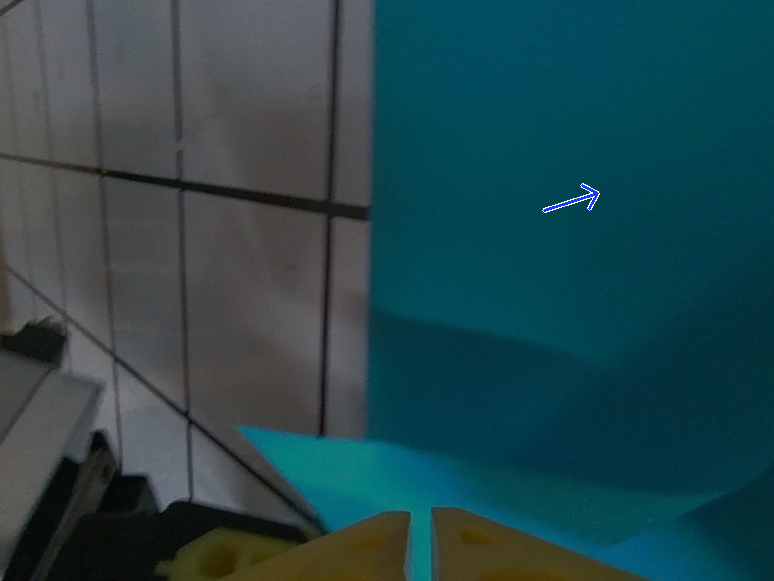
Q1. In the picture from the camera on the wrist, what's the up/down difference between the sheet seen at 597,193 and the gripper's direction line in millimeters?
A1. Up by 49 mm

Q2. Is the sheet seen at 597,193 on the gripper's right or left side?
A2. Right

